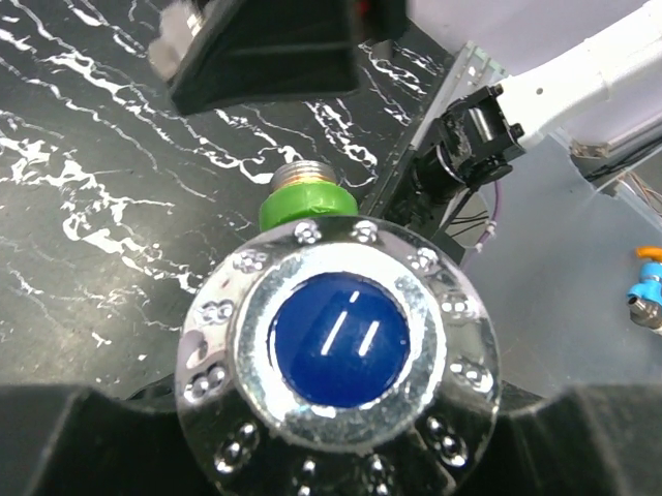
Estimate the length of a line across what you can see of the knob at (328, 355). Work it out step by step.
Physical size ≈ 4.9 cm
Edges: (178, 355), (498, 355)
Size in the image = 498 − 178 = 320 px
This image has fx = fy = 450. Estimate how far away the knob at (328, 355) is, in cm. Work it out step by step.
Distance = focal length × physical size ÷ size in the image = 450 × 4.9 ÷ 320 = 6.9 cm
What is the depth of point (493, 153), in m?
0.444
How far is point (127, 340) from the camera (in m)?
0.363
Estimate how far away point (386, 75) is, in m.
0.600
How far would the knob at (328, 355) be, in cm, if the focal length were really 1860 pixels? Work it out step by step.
Distance = focal length × physical size ÷ size in the image = 1860 × 4.9 ÷ 320 = 28.5 cm
